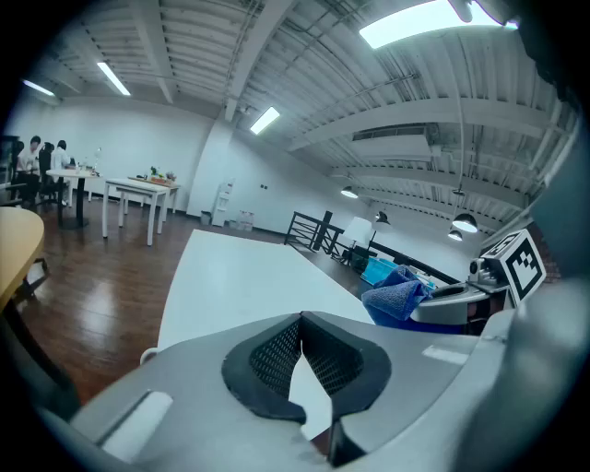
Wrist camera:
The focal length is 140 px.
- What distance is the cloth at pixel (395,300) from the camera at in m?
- 0.14 m
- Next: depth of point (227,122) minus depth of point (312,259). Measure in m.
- 1.85 m
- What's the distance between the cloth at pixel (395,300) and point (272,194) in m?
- 4.20 m
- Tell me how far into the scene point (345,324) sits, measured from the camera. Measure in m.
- 0.08 m
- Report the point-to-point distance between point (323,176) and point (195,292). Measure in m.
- 5.02 m
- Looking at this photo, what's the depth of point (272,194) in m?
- 4.02 m
